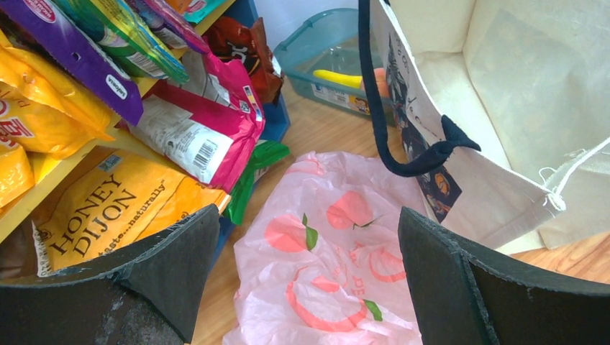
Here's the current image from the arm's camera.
Question: Determine how far the end effector tips are from the orange crisp packet @ <124, 195>. (in cm) Leave out the unit.
Answer: 26.0

Question: Align with the navy handle @ <431, 159>: left or right?
Answer: right

Question: What's the horizontal offset of the thin pink plastic bag @ <323, 294> from the tool tip in this view? (in cm) Leave out the unit. Count left as positive.
Answer: -1.3

